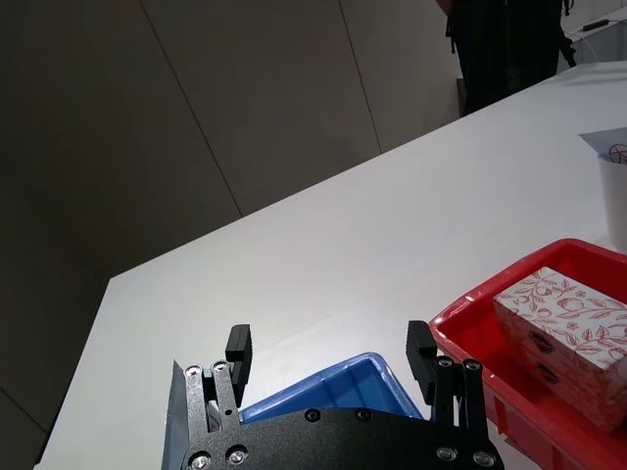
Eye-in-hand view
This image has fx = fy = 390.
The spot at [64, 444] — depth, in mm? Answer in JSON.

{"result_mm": 530}

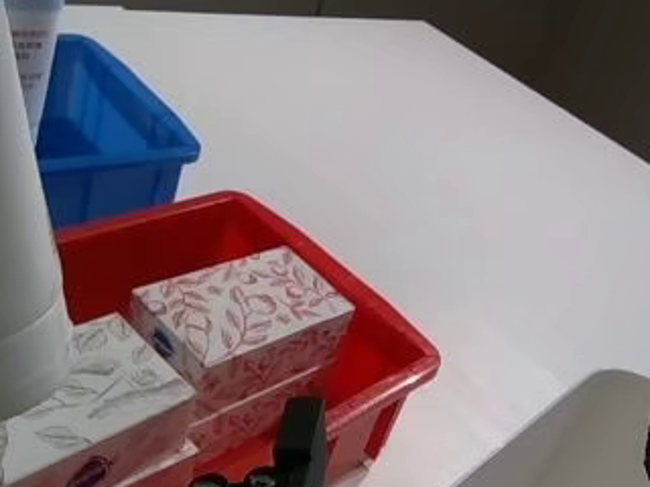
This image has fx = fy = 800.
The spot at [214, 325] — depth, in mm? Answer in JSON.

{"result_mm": 391}

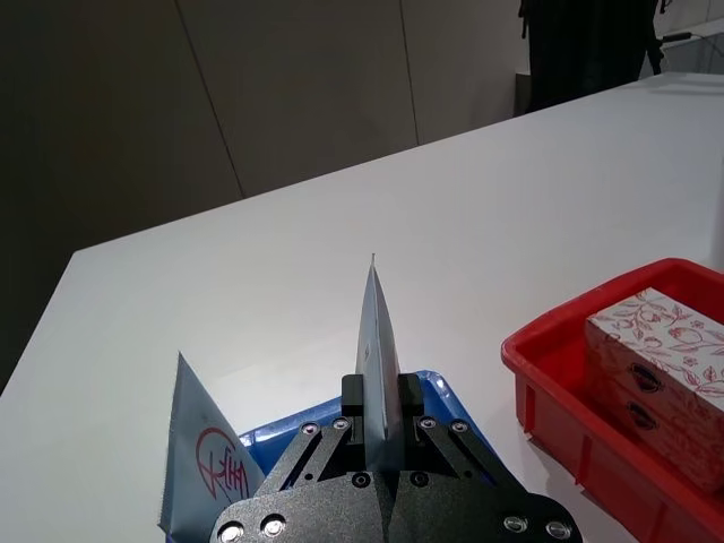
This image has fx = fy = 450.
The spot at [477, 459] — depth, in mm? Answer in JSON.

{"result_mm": 136}

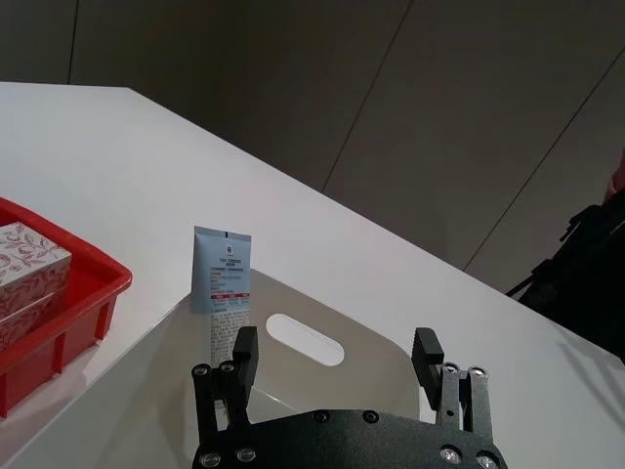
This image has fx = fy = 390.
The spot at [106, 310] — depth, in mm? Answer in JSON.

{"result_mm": 341}

